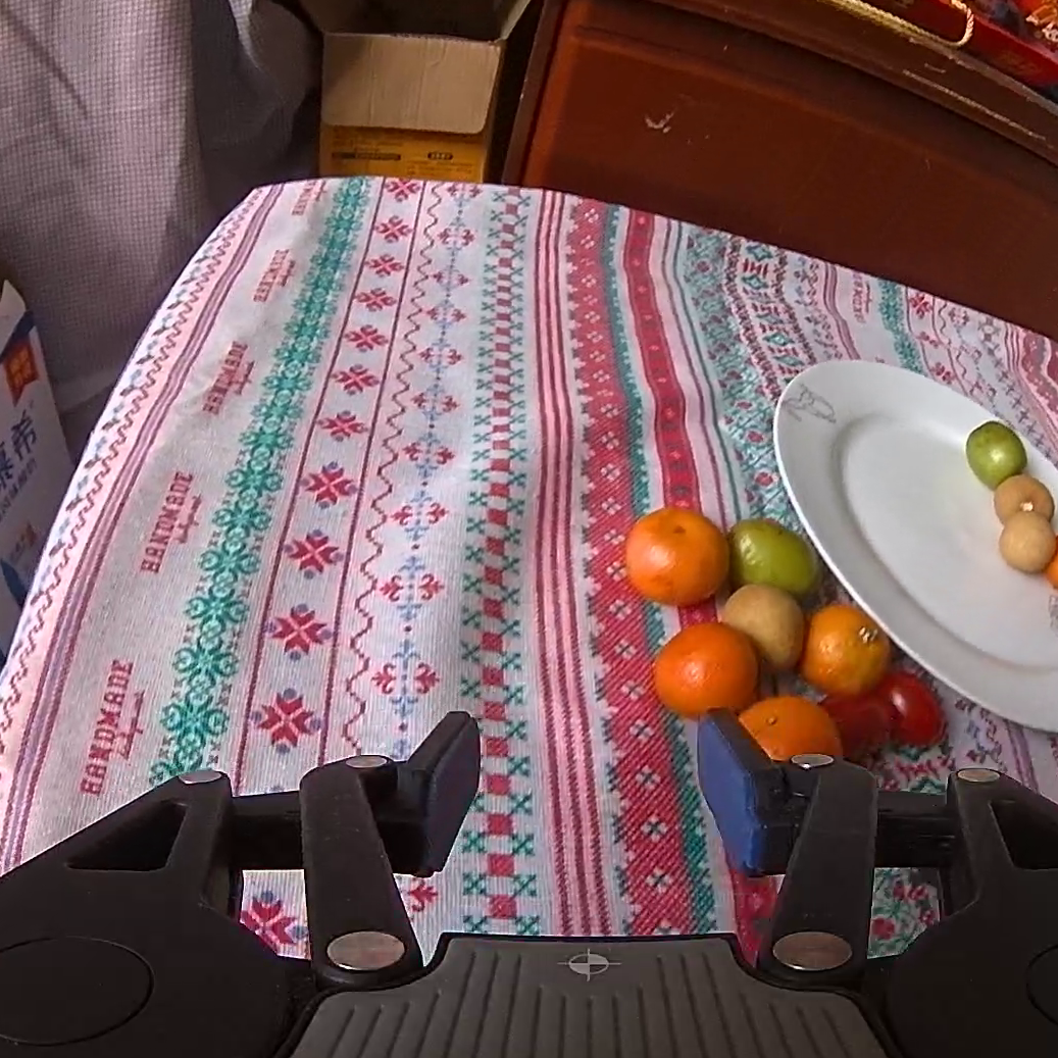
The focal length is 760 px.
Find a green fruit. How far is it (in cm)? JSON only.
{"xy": [773, 556], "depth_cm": 24.4}
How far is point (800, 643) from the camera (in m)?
0.23
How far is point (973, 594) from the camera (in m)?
0.28
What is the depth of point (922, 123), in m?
0.35
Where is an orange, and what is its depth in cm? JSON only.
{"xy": [677, 556], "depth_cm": 23.4}
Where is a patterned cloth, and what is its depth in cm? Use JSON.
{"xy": [371, 464], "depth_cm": 25.2}
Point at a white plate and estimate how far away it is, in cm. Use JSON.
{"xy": [893, 506], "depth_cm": 30.1}
